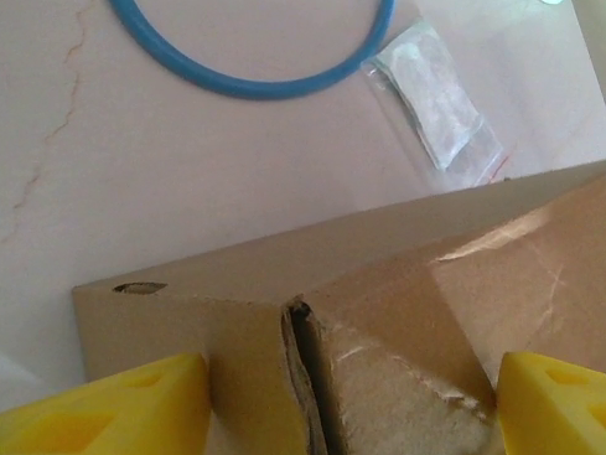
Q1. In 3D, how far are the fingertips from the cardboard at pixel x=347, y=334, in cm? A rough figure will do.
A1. About 2 centimeters

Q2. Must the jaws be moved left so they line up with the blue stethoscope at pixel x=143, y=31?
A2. Yes

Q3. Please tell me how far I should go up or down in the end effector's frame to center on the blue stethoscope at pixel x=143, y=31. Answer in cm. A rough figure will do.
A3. Up 5 centimeters

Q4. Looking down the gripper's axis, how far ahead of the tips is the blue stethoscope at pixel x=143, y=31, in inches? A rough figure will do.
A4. About 6 inches

